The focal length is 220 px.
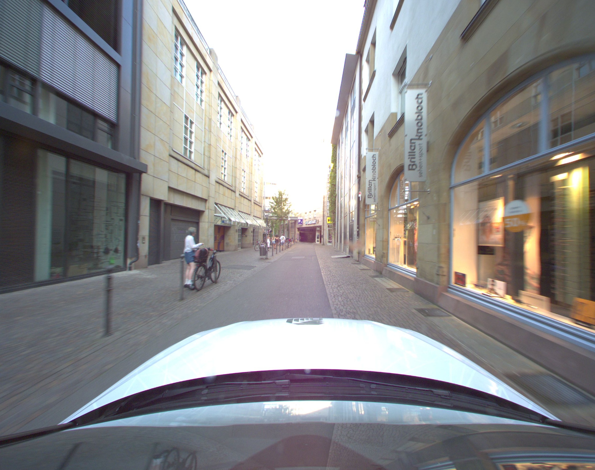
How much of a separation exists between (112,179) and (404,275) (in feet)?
35.7

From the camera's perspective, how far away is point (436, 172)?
4916 millimetres

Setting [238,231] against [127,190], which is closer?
[127,190]

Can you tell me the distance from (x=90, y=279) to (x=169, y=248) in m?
5.30

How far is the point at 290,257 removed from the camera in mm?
16143

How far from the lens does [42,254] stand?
6.31 m

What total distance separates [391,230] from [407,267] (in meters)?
1.88

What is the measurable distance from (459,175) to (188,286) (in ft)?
23.4

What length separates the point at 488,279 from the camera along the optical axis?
394 cm

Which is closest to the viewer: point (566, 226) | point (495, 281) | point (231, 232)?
point (566, 226)

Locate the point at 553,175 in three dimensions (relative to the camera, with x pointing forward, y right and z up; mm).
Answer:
(2923, 3303, 758)

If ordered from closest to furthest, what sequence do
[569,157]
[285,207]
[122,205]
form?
[569,157], [122,205], [285,207]

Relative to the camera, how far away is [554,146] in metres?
2.68

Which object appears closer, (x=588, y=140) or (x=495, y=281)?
(x=588, y=140)

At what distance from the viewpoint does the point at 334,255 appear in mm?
16303

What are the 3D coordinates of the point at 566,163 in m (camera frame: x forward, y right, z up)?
(2.83, 3.38, 0.89)

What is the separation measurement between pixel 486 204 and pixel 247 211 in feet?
73.4

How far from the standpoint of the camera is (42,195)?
6100 mm

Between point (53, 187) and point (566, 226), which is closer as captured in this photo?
point (566, 226)

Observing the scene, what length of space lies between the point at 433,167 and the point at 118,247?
11.1 m

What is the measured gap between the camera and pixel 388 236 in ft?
28.3

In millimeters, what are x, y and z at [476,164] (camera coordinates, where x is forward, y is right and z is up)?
(5962, 4678, 1820)

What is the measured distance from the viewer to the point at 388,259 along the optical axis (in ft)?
28.1
